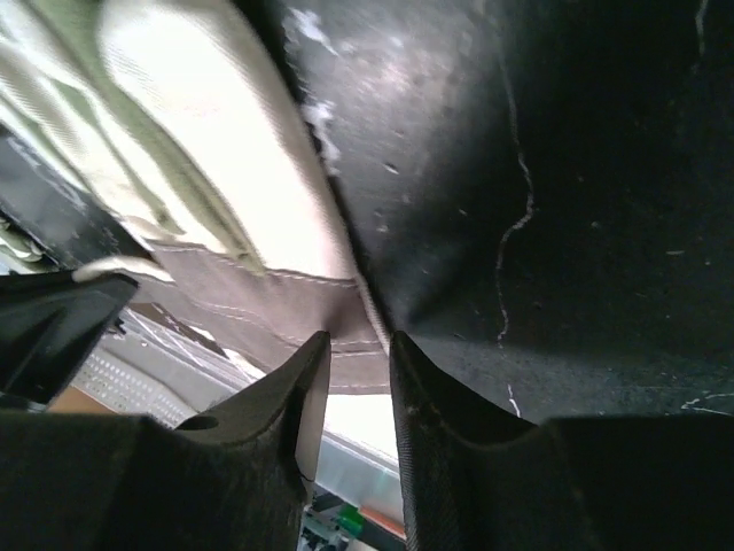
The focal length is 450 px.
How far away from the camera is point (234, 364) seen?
0.338 meters

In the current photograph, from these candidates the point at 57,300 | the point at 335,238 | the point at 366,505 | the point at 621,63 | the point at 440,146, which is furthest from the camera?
the point at 366,505

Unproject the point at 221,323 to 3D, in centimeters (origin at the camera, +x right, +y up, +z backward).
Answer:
(-7.8, -2.3, -24.1)

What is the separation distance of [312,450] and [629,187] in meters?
0.087

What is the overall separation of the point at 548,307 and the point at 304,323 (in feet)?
0.306

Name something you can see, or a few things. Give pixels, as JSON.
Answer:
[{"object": "grey band", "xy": [264, 304]}]

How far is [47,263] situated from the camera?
1.358ft

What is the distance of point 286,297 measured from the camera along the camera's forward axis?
16.1 centimetres

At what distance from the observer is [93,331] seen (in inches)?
9.62

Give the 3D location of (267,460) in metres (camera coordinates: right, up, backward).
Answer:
(-0.013, -0.024, -0.060)

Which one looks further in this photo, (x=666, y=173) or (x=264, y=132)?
(x=264, y=132)

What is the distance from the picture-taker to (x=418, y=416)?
82 millimetres

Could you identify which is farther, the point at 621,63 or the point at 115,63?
the point at 115,63

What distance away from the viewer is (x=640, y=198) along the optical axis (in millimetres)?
71

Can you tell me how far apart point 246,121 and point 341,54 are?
1.10 inches

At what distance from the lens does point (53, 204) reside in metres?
0.255

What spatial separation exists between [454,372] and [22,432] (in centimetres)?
13.9

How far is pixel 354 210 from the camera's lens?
0.112 m
